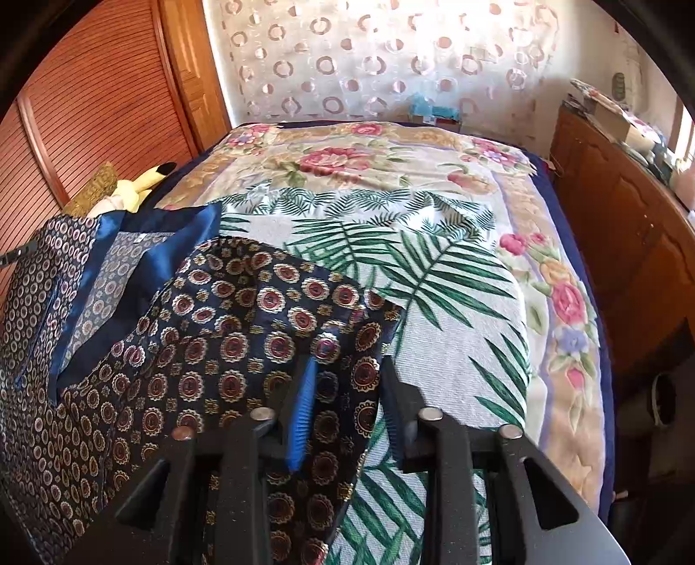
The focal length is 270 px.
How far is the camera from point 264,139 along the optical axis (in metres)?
1.056

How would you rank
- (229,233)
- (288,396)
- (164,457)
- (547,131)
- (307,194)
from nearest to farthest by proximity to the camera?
(164,457)
(288,396)
(229,233)
(307,194)
(547,131)

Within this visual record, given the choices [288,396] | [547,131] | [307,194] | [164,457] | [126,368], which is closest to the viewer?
[164,457]

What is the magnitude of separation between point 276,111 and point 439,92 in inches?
46.58

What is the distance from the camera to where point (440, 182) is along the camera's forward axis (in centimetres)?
74.2

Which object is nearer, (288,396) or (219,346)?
(288,396)

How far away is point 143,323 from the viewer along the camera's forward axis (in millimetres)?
153

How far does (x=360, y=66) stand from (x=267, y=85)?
701mm

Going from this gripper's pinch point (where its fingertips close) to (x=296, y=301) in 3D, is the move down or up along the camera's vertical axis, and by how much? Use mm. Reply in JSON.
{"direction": "up", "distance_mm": 34}

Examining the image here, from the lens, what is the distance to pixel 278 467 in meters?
0.064

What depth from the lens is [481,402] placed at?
0.126m

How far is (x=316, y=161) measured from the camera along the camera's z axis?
0.876 meters

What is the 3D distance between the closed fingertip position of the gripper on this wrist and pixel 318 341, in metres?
0.024

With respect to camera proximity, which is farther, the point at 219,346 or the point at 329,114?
the point at 329,114

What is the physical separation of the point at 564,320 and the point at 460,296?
42.3 cm

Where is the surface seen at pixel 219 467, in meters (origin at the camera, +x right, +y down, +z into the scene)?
(-0.038, 0.050, 0.062)

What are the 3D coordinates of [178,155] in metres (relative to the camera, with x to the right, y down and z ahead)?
(-0.787, -0.663, 0.958)

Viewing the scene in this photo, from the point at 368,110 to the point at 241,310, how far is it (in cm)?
188.4

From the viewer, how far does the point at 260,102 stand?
1598mm

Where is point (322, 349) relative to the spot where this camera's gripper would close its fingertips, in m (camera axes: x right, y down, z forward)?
(-0.014, -0.010, 0.008)

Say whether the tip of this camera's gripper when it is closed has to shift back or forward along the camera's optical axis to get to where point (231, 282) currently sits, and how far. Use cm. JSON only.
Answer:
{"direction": "forward", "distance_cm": 4.0}

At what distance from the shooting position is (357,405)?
112 millimetres

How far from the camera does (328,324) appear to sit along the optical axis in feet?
0.478

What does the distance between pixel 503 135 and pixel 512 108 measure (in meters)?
0.214

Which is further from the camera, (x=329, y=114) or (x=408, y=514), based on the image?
(x=329, y=114)

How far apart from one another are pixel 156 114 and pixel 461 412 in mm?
1377

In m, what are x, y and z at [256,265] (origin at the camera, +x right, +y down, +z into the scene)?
(-0.058, -0.020, 0.167)
